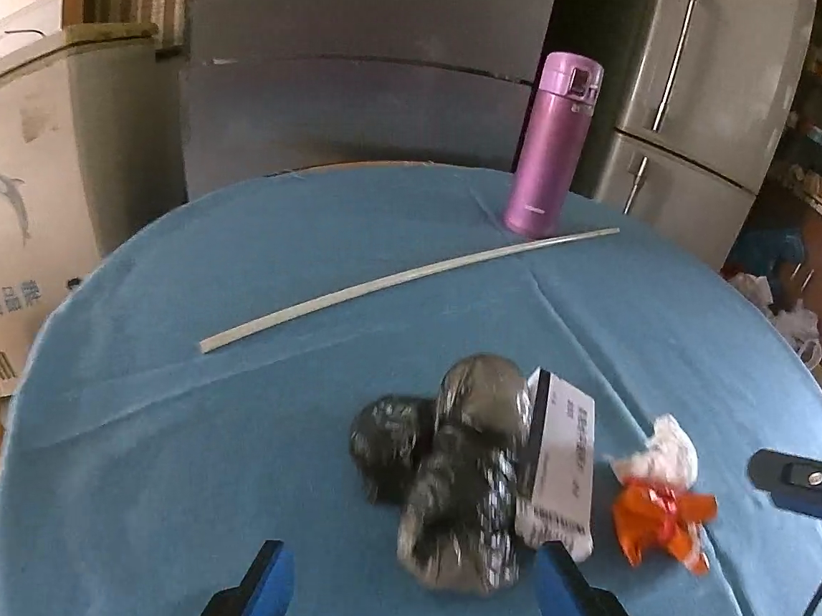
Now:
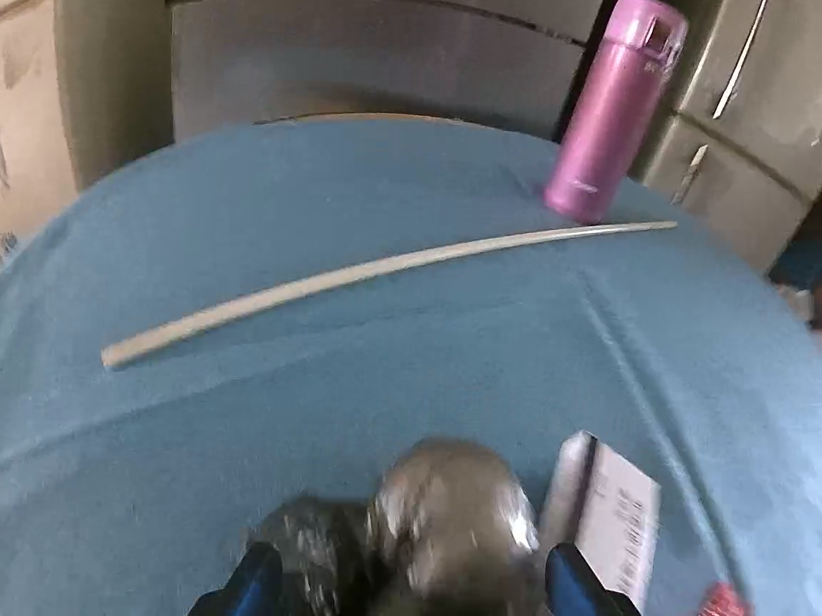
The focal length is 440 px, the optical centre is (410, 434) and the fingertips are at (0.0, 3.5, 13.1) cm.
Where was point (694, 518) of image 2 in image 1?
[630, 424]
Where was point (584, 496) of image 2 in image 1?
[544, 403]
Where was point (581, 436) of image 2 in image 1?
[539, 371]
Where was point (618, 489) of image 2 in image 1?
[566, 400]
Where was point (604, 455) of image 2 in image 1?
[554, 381]
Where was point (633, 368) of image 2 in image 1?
[578, 334]
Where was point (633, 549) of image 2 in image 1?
[582, 435]
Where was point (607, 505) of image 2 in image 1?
[559, 408]
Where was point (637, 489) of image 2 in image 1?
[580, 401]
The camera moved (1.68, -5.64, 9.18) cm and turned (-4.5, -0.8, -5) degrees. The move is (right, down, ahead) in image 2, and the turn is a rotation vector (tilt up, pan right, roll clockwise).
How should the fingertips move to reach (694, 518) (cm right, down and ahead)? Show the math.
Match in image 1: (630, 424)
Lens distortion: too large to triangulate
Estimated depth ≈ 18.8 cm
Right of the camera ≈ 14.5 cm
Down from the camera ≈ 4.3 cm
Offset = (right, down, depth) - fingertips = (14.5, 4.3, 18.8) - (0.0, 3.5, 13.1) = (14.5, 0.8, 5.7) cm
Between the fingers? no
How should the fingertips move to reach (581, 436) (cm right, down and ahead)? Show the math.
Match in image 1: (539, 371)
Lens distortion: small
Without the rotation = (539, 371) rotated by (4.5, 0.8, 5) degrees = (554, 347)
Shift in y = 347 - 436 = -89 px
Pixels from centre = 347 - 434 = -87 px
Depth = (focal length · move down - pixels from centre · move ahead) / shift = (440 · (-5.64) - (-87) · 9.18) / (-89) = (-2481.6 - (-798.66)) / (-89) = -1682.94 / (-89) = 18.9 cm
Right of the camera ≈ 7.8 cm
Down from the camera ≈ 0.1 cm
Offset = (right, down, depth) - fingertips = (7.8, 0.1, 18.9) - (0.0, 3.5, 13.1) = (7.8, -3.4, 5.8) cm
Between the fingers? no
